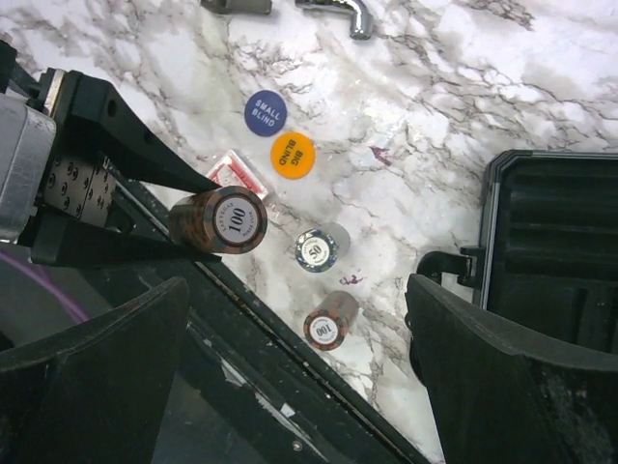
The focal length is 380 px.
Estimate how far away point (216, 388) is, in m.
0.464
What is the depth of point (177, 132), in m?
0.440
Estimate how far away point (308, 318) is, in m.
0.354
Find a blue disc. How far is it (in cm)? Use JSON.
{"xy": [265, 110], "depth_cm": 40.5}
